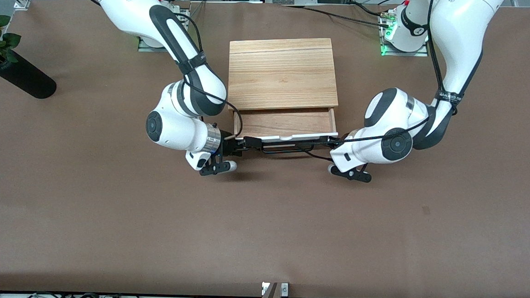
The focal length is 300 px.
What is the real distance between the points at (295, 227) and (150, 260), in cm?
49.5
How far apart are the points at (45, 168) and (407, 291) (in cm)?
133.3
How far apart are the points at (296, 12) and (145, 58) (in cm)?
67.7
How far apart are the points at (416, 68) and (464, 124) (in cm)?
29.4
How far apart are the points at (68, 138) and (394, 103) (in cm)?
116.6
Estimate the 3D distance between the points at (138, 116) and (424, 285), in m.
1.184
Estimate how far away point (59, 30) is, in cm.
129.7
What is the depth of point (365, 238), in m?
1.021
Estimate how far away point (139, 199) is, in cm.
106.1
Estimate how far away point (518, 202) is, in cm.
105.5
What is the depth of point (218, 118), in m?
1.164
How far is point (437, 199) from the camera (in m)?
1.061
